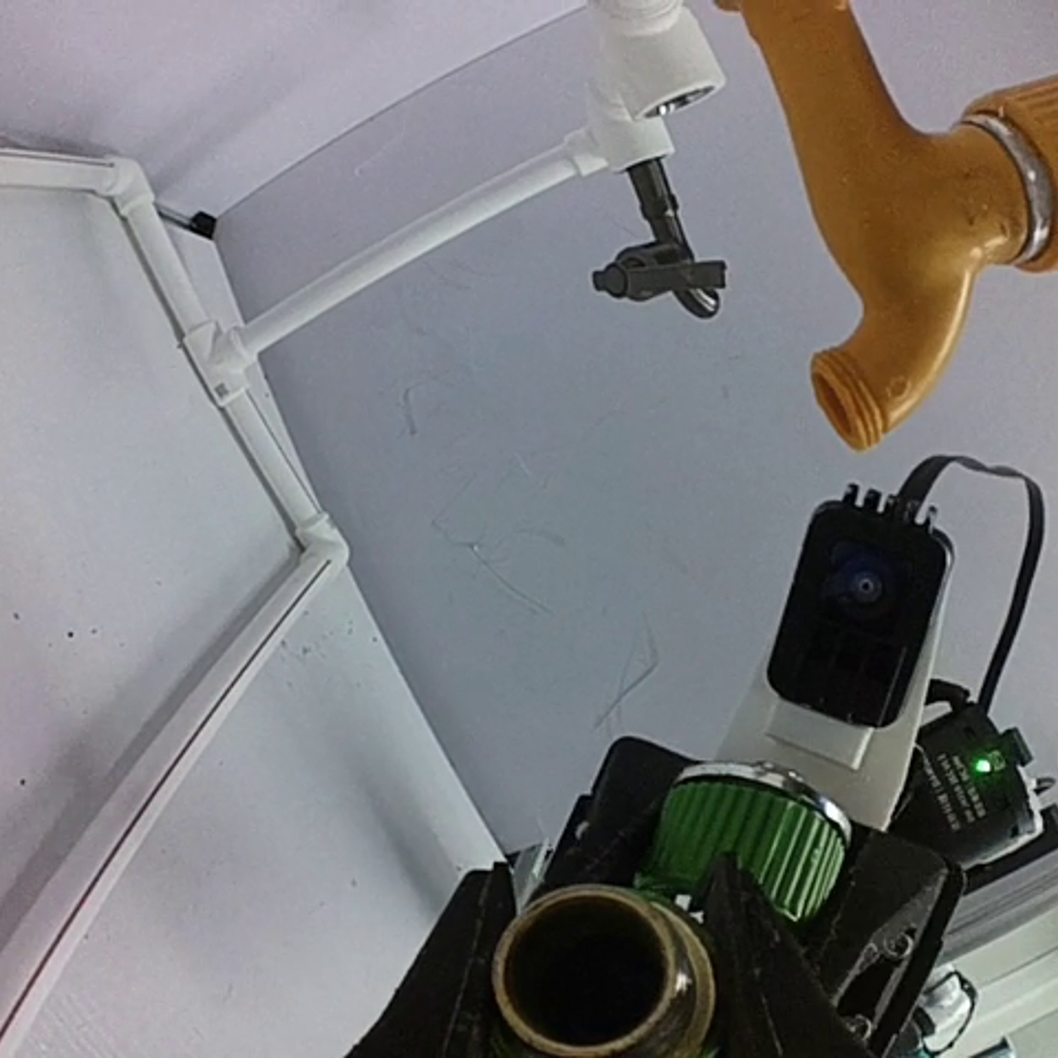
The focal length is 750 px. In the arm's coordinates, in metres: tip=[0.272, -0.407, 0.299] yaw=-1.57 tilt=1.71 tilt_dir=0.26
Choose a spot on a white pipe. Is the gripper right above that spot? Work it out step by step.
White pipe: at (137, 799)
Spot straight below the gripper: left of the picture
Gap right in the picture ~ -0.004 m
Gap up in the picture ~ 0.205 m
Picture right, in the arm's axes = (cos(yaw), sin(yaw)) = (cos(-1.57), sin(-1.57)) = (0.001, -1.000)
Picture up, in the arm's axes = (-sin(yaw), cos(yaw)) = (1.000, 0.001)
Move = gap right * picture right + gap up * picture up = -0.004 * (0.001, -1.000) + 0.205 * (1.000, 0.001) = (0.205, 0.004) m
Goal = tip + move = (0.272, -0.407) + (0.205, 0.004) = (0.477, -0.403) m
Length of the move = sqrt(0.205**2 + 0.004**2) = 0.205 m
Lined up (within 0.02 m)? 0.205 >= 0.02, so no
